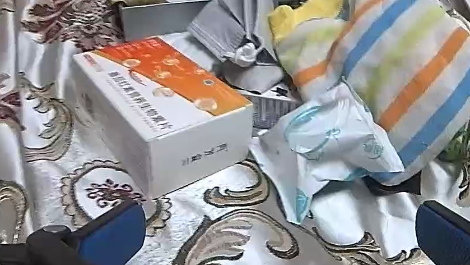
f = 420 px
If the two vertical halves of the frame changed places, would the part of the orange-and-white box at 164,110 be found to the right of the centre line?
yes

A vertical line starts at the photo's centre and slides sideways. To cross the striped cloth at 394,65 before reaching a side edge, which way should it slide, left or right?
right

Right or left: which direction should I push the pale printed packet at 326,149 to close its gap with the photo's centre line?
left

